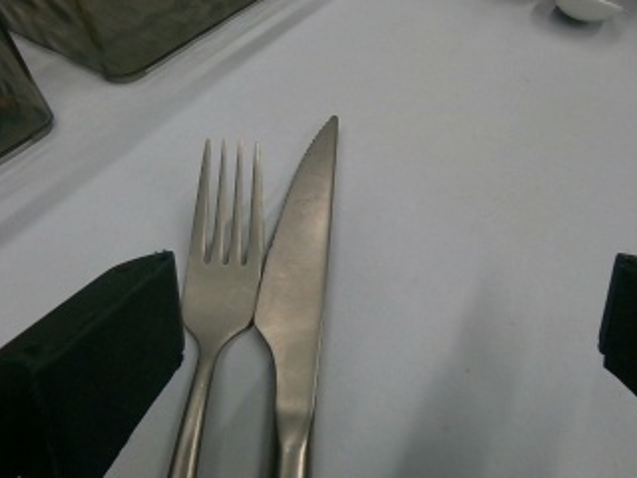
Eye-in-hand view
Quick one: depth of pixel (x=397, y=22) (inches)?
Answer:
9.7 inches
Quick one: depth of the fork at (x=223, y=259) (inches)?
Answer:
5.8 inches
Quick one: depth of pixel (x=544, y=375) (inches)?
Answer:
5.0 inches
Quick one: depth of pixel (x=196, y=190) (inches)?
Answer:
6.6 inches
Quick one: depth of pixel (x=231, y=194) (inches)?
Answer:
6.6 inches
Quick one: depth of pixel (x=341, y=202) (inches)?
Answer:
6.5 inches
